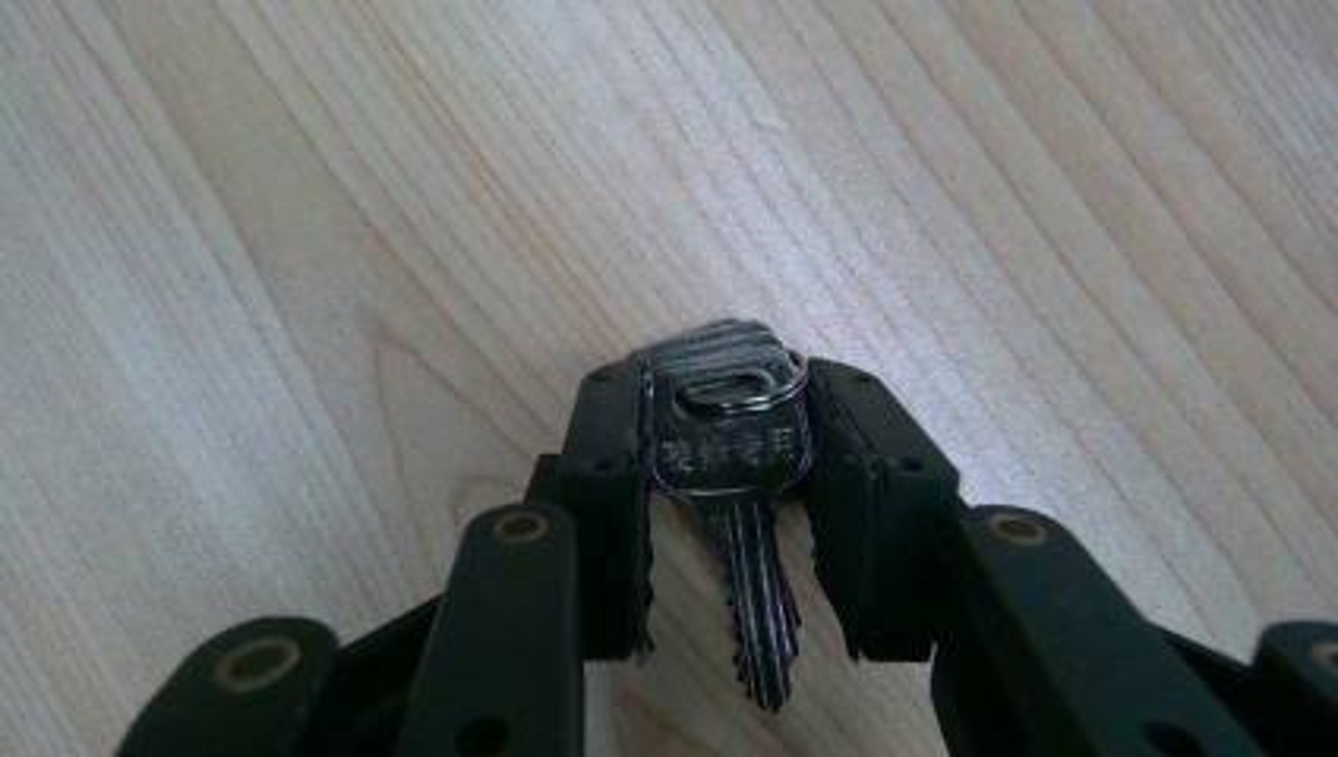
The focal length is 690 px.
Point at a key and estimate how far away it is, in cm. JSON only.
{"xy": [730, 440], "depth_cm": 8.5}
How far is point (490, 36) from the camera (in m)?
0.117
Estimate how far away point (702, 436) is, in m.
0.085
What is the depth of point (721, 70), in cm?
11.6
